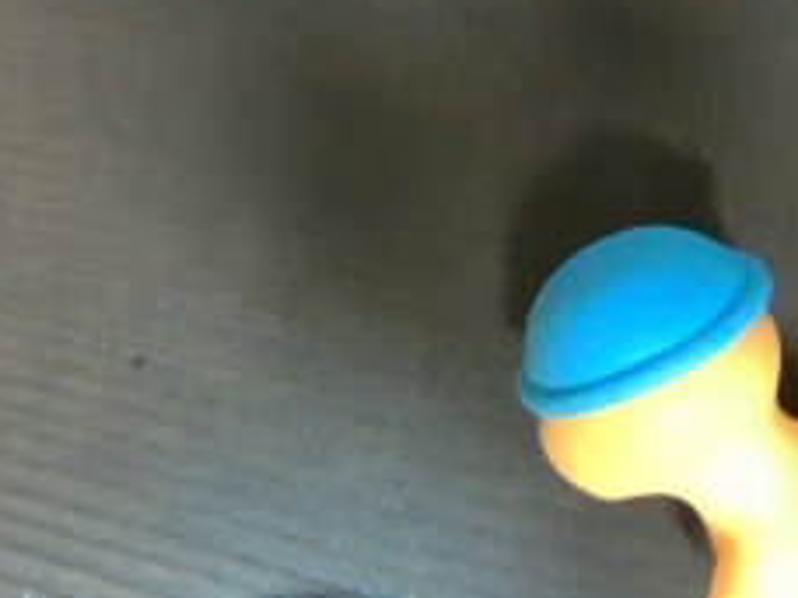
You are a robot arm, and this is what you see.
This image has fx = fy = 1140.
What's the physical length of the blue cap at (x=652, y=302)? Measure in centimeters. 4.7 cm
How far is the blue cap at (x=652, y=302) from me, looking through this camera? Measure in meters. 0.213 m
